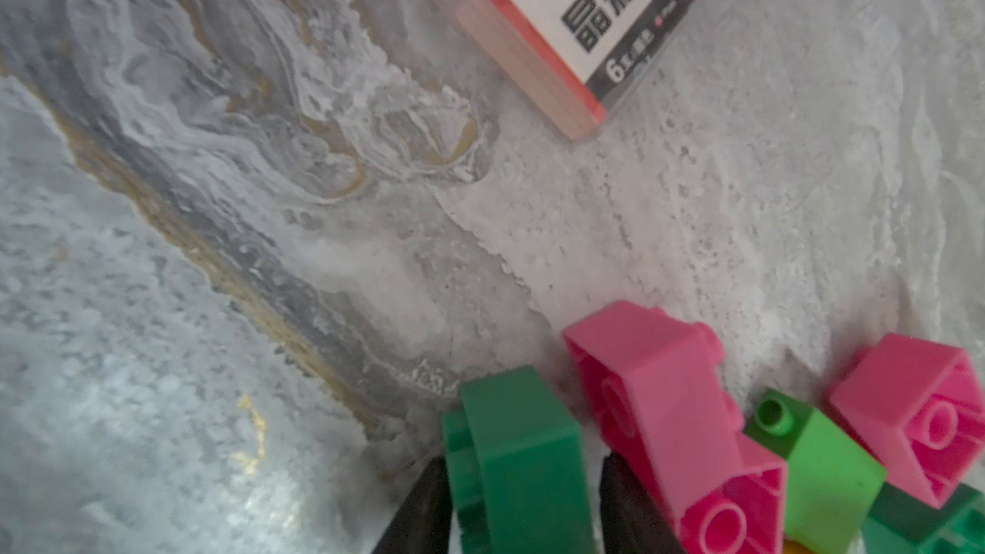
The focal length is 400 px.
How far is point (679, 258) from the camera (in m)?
0.112
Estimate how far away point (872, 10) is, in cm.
12.5
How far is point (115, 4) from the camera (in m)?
0.074
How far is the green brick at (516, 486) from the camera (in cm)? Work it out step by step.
Actual span ≈ 2.5 cm
Edges: (451, 495), (585, 477)
Apparent span = √((585 - 451)² + (495 - 477)²) = 135 px
Depth = focal length × actual span / apparent span = 400 × 2.5 / 135 = 7.4 cm
